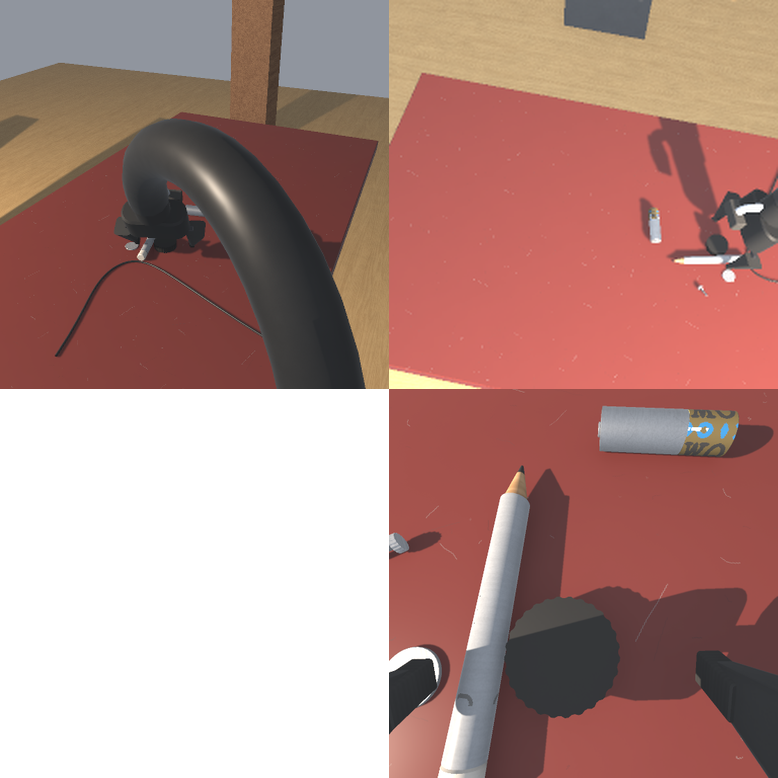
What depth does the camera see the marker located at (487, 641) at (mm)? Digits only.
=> 85
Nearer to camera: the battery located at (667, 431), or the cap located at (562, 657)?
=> cap
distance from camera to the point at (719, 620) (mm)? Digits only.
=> 99
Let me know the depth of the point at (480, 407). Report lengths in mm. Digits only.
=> 150
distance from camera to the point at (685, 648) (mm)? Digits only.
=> 96
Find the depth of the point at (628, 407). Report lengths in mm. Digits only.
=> 117
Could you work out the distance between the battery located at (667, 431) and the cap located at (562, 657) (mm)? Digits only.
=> 123
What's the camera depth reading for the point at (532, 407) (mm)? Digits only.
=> 149
